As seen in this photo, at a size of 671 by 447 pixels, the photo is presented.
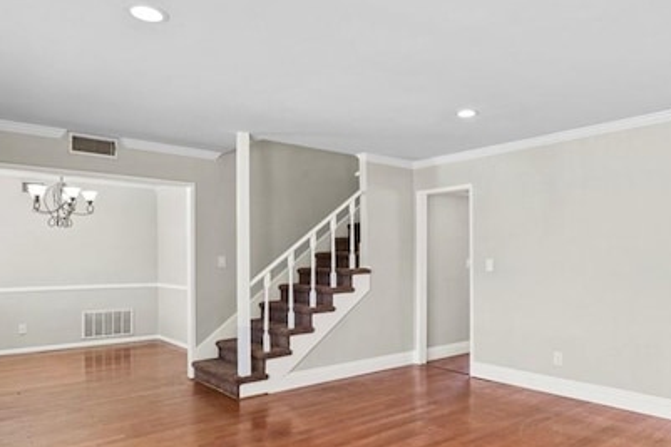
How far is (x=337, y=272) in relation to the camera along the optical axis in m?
5.38

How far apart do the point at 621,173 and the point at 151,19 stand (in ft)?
11.8

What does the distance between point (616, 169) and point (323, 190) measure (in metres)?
3.45

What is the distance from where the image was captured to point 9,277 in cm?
706

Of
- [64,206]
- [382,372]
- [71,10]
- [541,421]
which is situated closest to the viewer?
[71,10]

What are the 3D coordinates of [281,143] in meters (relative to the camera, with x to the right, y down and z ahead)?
(-0.54, -0.86, 5.52)

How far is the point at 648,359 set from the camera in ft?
11.9

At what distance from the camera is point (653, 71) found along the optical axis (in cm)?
283

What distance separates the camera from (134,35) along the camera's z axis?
108 inches

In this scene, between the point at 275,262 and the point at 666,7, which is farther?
the point at 275,262

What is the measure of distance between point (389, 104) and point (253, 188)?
2473 millimetres

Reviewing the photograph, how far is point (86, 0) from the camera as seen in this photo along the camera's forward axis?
2.38 meters

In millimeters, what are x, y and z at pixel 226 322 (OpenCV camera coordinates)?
(-1183, 1123, 5702)

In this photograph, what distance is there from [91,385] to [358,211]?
3345mm

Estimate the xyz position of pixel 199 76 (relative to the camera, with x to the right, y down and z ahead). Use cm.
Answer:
(-83, -93, 332)

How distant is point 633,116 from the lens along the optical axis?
3.74 metres

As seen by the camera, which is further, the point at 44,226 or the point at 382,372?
the point at 44,226

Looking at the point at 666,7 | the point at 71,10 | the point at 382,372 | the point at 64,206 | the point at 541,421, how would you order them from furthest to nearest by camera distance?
1. the point at 64,206
2. the point at 382,372
3. the point at 541,421
4. the point at 71,10
5. the point at 666,7

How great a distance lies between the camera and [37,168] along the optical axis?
187 inches

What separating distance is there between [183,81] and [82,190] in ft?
13.9

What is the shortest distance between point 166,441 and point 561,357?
3.34 meters

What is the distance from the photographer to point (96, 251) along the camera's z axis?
7597 mm

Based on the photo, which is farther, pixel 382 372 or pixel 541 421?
pixel 382 372
